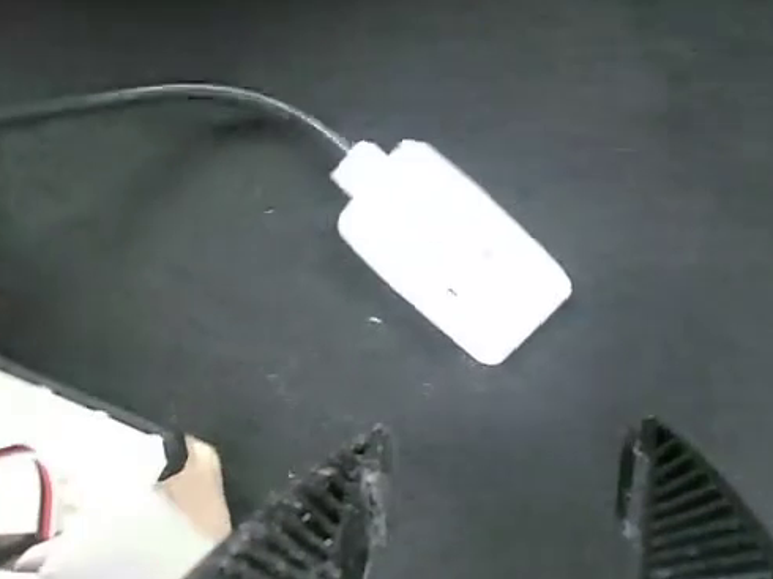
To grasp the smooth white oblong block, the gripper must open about 1.3 inches.
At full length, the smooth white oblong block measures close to 2.6 inches.
